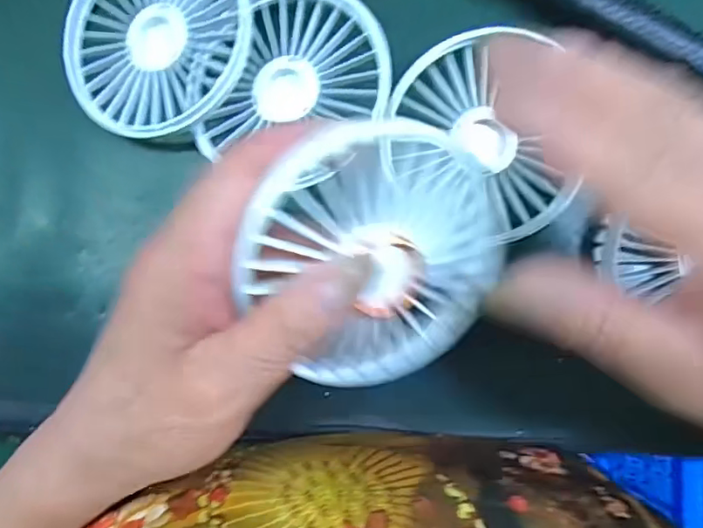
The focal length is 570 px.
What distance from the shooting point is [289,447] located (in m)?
0.228

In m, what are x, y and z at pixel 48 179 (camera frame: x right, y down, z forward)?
(-0.148, -0.041, 0.259)

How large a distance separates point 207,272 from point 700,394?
0.473 feet

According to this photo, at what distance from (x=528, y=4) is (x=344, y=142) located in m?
0.157

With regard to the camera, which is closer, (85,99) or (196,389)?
(196,389)

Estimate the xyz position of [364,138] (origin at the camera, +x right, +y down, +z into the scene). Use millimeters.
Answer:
(2, -35, 169)

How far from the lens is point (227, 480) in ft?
0.659

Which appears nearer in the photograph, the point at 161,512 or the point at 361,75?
the point at 161,512

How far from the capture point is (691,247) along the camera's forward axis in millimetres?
162

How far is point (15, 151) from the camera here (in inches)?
10.10

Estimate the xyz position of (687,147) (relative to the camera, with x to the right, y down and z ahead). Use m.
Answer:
(0.083, -0.028, 0.169)

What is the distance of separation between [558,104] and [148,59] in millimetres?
177

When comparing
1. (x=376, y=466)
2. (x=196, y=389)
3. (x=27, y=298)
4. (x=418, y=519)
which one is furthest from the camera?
(x=27, y=298)

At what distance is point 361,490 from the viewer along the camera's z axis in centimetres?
20.2

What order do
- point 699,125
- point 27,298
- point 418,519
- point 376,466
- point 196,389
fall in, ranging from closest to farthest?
point 196,389, point 699,125, point 418,519, point 376,466, point 27,298

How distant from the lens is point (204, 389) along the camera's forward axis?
0.153 m

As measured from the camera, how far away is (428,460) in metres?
0.223

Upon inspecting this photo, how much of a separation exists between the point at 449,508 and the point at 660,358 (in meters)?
0.080

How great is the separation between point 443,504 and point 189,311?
0.375 feet

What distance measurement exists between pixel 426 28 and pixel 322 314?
0.189m

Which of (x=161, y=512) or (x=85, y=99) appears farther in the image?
(x=85, y=99)

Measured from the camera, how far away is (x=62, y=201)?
26.0 centimetres

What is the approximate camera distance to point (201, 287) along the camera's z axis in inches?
6.25
